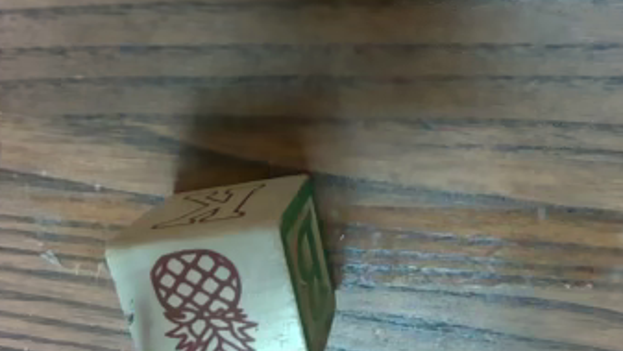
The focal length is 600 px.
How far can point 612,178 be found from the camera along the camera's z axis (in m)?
0.11

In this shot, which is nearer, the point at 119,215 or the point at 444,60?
the point at 444,60

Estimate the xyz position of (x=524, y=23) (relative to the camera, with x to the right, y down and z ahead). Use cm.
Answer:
(3.9, -2.8, 10.7)

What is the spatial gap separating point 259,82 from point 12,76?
0.167 ft

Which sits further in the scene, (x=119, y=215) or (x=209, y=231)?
(x=119, y=215)

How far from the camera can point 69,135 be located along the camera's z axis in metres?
0.13

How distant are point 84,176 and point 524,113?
0.09 meters

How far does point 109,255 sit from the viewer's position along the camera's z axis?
0.328ft

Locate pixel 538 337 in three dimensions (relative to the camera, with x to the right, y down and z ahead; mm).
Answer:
(50, 35, 126)

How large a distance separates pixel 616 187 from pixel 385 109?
0.05 meters

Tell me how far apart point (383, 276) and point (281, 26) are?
0.181 feet

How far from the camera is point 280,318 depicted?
0.10 meters

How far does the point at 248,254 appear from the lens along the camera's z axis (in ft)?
0.32

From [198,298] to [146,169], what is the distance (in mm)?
38

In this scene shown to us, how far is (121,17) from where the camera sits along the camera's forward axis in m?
0.12

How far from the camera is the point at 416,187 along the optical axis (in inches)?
4.71

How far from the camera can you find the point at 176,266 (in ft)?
0.32

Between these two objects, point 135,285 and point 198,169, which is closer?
point 135,285

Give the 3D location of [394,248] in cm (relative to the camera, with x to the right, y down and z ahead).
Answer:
(1.8, 1.5, 12.5)

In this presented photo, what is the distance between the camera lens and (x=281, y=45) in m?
0.12

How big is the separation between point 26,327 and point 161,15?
0.08m
